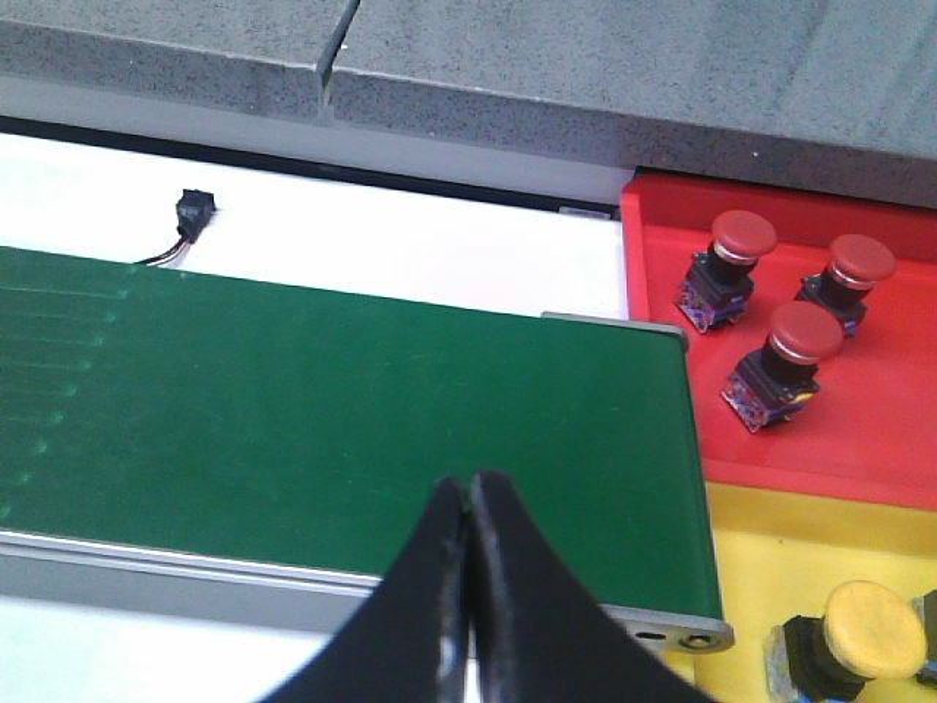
Laying a cloth over one half of the frame, left or right, which half leaves the red button at (805, 330) uncovered?
(A) right
(B) left
Answer: B
Suppose the right side of the image were blacked out. Would the red tray at (860, 443) be hidden?
(A) yes
(B) no
Answer: A
To push the red tray at (860, 443) off the farther of the photo's left and right edges, which side of it do I poke, right or left?
(A) left
(B) right
Answer: B
If the red button at (805, 330) were pushed to the left in the image, would it end up nearer the photo's centre?
(A) yes
(B) no
Answer: A
